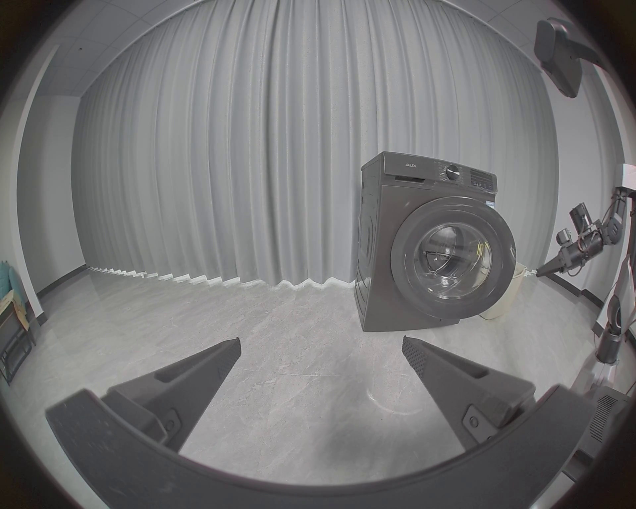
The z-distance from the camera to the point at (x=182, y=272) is 132.4 centimeters.
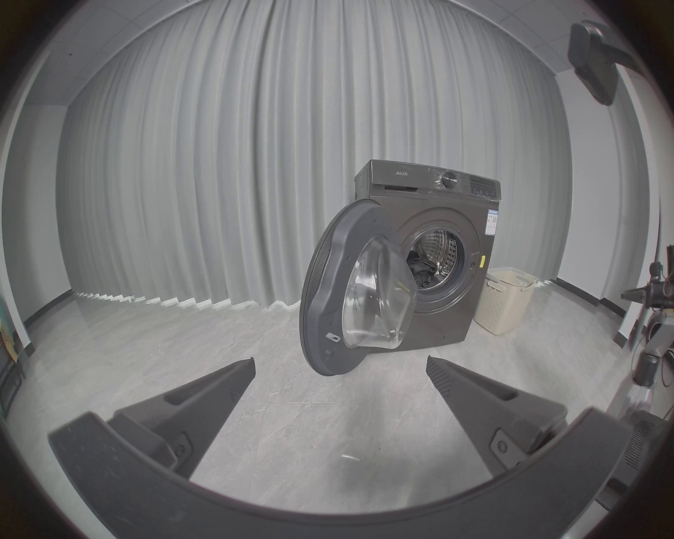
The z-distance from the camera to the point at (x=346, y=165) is 97.1 centimeters.
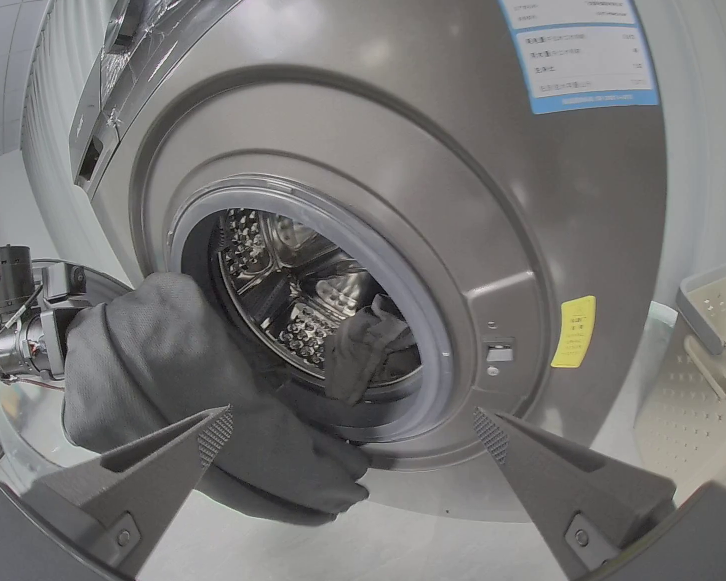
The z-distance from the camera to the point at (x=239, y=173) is 16.0 centimeters.
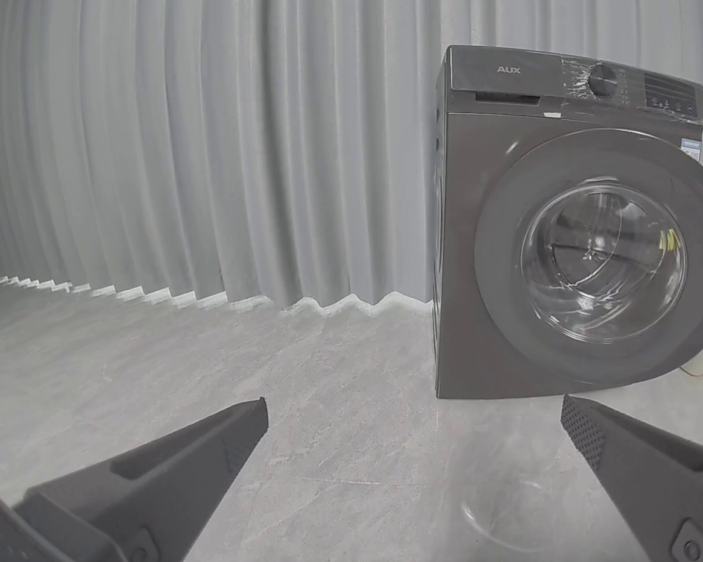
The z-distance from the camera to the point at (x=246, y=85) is 95.3 centimeters.
